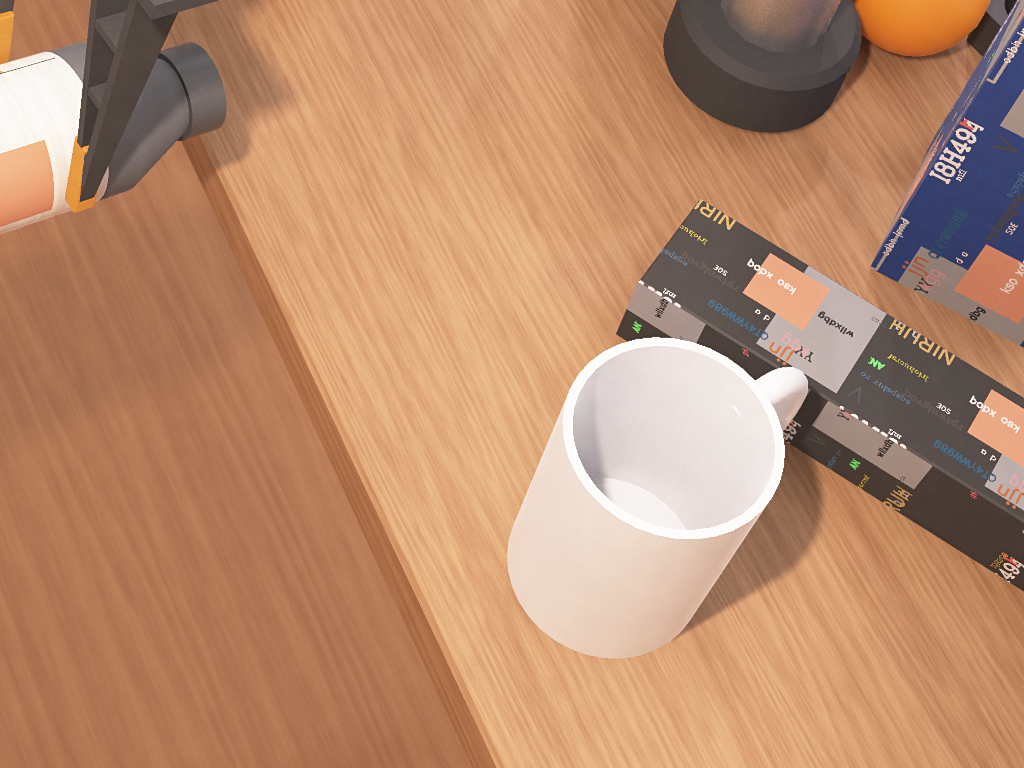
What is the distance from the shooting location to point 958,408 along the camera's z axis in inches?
26.47

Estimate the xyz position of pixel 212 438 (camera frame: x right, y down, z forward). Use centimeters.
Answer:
(-23.5, 4.3, 147.9)

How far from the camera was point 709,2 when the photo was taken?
29.63 inches

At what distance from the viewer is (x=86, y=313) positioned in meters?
1.514

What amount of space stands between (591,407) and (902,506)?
141mm

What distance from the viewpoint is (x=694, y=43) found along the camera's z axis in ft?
2.448

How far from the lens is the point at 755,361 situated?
67.2 cm

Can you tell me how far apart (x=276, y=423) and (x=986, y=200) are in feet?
2.922

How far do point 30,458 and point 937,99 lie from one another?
0.866 m

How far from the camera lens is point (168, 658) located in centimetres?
138.3

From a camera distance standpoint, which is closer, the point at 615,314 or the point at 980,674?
the point at 980,674

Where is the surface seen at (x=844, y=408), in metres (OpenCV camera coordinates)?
(0.117, 0.009, 0.664)

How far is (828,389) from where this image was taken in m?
0.666

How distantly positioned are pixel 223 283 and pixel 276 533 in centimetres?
23.0

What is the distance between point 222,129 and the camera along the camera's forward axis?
0.722 meters

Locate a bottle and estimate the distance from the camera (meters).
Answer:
(53, 125), 0.570 meters

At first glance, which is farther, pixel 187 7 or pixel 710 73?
pixel 710 73

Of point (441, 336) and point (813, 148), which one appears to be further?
point (813, 148)
